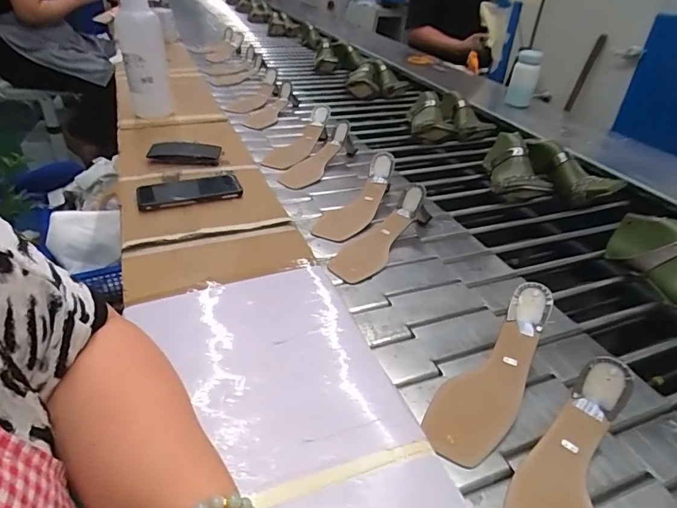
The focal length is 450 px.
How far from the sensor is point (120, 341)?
1.011ft

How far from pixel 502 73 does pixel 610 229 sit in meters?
1.485

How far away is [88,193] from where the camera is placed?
97.3 centimetres

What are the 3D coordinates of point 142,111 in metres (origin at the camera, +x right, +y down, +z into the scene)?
(-0.450, -0.326, 1.025)

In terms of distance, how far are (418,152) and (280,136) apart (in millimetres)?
357

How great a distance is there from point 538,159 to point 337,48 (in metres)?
1.113

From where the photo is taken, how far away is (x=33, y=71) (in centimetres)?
178.6

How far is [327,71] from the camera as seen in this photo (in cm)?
172.8

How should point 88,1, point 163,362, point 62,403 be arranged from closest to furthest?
1. point 62,403
2. point 163,362
3. point 88,1

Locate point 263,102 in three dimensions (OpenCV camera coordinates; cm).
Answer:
(-21.7, -43.9, 130.0)

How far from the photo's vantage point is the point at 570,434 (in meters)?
0.441

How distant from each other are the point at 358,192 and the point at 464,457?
553 mm

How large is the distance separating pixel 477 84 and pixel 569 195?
95.2 centimetres

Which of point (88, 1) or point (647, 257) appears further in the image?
point (88, 1)

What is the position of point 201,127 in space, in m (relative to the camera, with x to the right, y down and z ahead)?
(-0.303, -0.282, 0.991)

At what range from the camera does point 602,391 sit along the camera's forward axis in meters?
0.449

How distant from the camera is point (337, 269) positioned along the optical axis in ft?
2.212

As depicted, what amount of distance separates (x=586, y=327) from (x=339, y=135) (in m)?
0.631

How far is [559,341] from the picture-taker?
1.908 feet

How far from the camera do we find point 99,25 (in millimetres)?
2022

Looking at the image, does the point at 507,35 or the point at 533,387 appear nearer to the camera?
the point at 533,387

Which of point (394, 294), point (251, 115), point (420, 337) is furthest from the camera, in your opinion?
point (251, 115)
